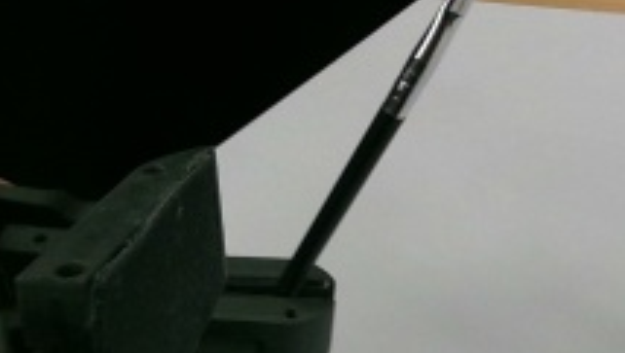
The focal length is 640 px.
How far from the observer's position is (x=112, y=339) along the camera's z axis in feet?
0.231

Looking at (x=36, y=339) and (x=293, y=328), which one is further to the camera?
(x=293, y=328)

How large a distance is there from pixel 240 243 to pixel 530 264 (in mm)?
196

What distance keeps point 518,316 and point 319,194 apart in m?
0.180

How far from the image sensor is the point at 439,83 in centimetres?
48.4

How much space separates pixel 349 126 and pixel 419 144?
0.075 meters

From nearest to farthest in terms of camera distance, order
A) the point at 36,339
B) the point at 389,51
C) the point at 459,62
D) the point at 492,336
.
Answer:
1. the point at 36,339
2. the point at 492,336
3. the point at 459,62
4. the point at 389,51

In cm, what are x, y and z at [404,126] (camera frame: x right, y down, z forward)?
(6.8, -3.6, 45.7)

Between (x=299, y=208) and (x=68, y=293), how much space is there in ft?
1.204

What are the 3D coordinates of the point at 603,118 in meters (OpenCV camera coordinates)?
(0.179, -0.036, 0.368)

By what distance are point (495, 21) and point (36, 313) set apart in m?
0.516

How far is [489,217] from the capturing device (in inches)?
13.62

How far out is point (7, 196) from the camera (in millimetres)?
190

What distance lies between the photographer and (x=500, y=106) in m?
0.424

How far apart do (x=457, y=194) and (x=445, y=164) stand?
1.26 inches

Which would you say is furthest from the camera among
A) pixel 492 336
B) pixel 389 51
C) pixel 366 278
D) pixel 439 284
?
pixel 389 51

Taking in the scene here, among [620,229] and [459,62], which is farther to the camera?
[459,62]

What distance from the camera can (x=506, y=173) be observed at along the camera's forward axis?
0.368 metres

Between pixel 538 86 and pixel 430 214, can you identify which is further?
pixel 538 86

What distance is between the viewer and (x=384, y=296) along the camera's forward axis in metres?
0.336

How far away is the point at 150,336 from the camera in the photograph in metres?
0.079

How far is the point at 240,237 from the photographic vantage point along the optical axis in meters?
0.436

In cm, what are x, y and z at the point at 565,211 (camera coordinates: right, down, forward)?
(13.4, 1.9, 32.3)
